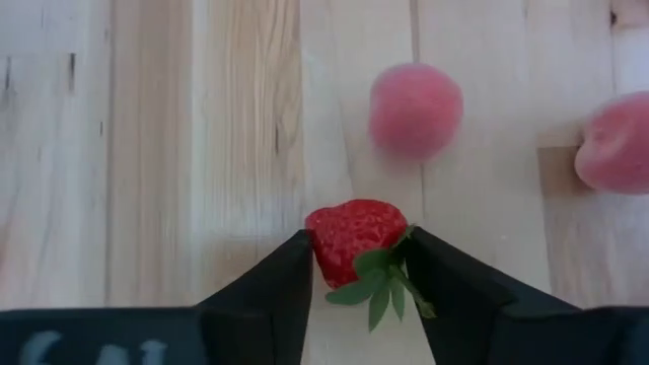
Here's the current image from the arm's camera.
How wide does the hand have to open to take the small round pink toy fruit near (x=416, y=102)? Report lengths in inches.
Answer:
1
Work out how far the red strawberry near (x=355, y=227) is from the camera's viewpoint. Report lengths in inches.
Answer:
4
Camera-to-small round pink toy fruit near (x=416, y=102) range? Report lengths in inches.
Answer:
4
